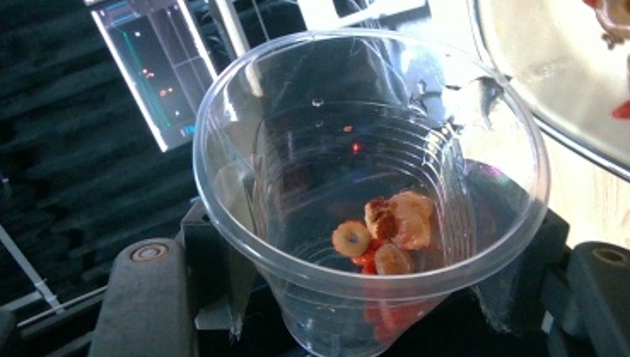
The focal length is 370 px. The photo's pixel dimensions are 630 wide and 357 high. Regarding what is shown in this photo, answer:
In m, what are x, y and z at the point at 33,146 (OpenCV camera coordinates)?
(-1.421, -0.164, 1.887)

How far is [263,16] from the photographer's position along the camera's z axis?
186.6 centimetres

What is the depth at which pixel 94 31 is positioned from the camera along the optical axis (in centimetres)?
175.0

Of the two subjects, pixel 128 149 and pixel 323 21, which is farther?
pixel 128 149

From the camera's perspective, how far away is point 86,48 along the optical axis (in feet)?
5.803

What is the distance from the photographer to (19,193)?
195.7 cm

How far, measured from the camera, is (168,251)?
71 mm

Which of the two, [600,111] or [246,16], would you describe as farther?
[246,16]

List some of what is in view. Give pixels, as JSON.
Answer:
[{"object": "clear plastic cup", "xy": [371, 192]}]

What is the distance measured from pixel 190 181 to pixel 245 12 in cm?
92.9

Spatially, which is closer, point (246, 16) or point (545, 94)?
point (545, 94)

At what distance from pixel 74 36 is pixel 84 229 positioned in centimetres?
100.8

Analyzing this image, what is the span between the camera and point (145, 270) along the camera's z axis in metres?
0.066

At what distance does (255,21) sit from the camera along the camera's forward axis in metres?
1.835

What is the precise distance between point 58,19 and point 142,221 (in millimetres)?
1062

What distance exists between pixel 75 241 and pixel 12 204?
356 mm

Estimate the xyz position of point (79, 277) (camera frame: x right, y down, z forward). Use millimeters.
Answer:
(-1354, 570, 2152)

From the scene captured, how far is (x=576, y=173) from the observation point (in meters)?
0.290
